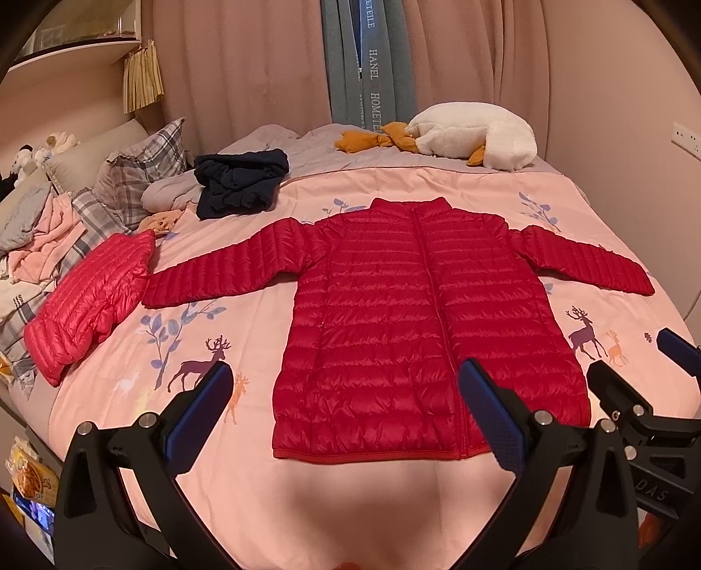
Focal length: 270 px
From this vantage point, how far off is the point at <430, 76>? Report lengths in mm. 1035 mm
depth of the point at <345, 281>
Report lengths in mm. 434 mm
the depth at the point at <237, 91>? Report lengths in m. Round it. 1.10 m
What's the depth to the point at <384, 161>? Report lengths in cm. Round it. 77 cm
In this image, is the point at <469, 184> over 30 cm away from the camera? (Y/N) Y
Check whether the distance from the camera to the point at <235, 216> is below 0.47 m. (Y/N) N
